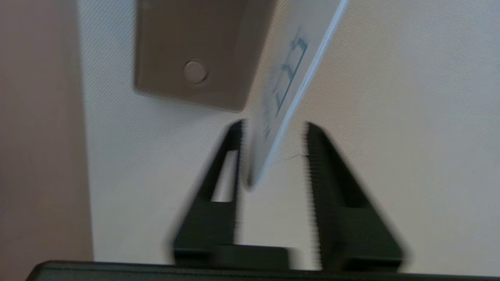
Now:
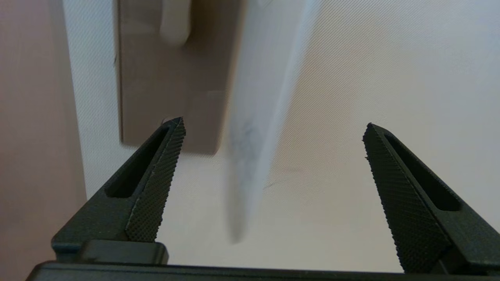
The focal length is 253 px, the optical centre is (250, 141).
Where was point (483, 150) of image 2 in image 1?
out of view
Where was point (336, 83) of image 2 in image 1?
[389, 28]
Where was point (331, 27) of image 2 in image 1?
out of view
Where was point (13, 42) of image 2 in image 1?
out of view
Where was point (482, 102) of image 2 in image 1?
out of view
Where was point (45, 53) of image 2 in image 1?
out of view
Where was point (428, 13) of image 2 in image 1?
out of view
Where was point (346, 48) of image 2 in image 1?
out of view
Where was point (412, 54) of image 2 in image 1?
out of view
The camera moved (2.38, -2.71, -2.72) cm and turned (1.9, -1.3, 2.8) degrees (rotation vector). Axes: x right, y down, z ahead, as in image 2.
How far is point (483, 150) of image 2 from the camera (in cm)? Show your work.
Same point in image 1: out of view, so can't triangulate
Depth by eye ~ 21.7 cm
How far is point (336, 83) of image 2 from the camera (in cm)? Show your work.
Same point in image 1: (389, 28)
Lens distortion: small
With the camera's turn undone = (389, 28) rotated by (-1.9, 1.3, -2.8) degrees = (389, 30)
Disparity in x = 389 - 336 = 53 px
Pixels from centre = 389 - 250 = 139 px
Depth = (focal length * move right - pixels from centre * move ahead) / disparity = (253 * 2.38 - 139 * (-2.72)) / 53 = (602.14 - (-378.08)) / 53 = 980.22 / 53 = 18.5 cm
